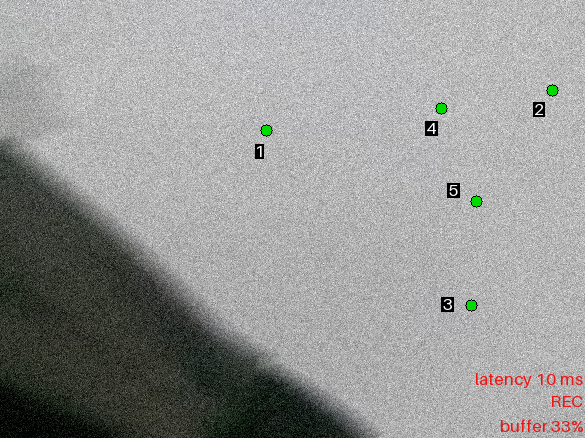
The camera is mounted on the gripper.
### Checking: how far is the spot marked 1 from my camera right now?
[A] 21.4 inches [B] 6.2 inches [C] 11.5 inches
[C]

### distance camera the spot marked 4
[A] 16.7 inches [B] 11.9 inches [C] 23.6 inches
[B]

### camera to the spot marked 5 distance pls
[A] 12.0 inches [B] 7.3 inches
[A]

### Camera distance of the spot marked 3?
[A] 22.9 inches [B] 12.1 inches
[B]

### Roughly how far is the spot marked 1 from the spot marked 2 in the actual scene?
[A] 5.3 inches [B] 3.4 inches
[A]

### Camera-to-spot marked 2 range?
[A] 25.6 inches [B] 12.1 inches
[B]

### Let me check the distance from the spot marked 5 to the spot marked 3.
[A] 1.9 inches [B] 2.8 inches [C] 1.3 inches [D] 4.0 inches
[A]

